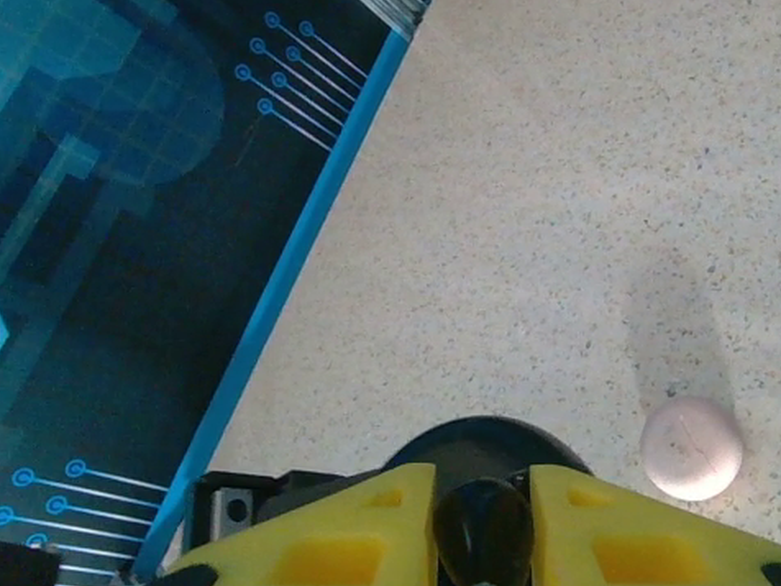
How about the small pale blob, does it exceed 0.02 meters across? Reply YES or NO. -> YES
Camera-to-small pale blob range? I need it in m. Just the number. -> 0.302
